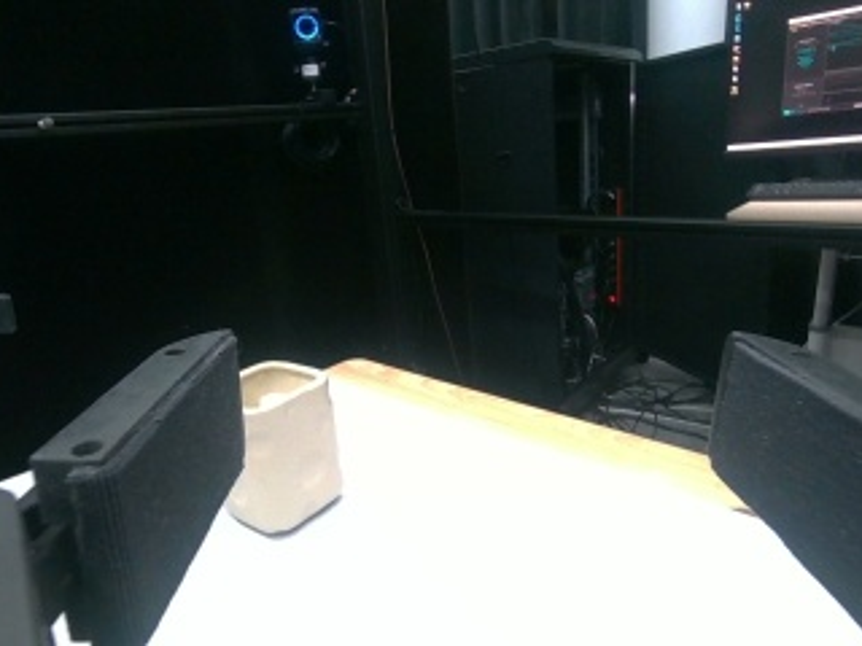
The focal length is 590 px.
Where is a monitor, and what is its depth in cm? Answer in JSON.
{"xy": [860, 68], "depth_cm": 132.0}
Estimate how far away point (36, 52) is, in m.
1.073
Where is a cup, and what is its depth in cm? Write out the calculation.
Location: (289, 448)
Endpoints: (280, 533), (298, 364)
Apparent size = √((298 − 280)² + (533 − 364)²) = 170 px
Physical size ≈ 13.1 cm
Distance from the camera = focal length × physical size ÷ apparent size = 590 × 13.1 ÷ 170 = 45.5 cm
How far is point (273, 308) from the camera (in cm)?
153.4
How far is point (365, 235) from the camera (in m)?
1.705
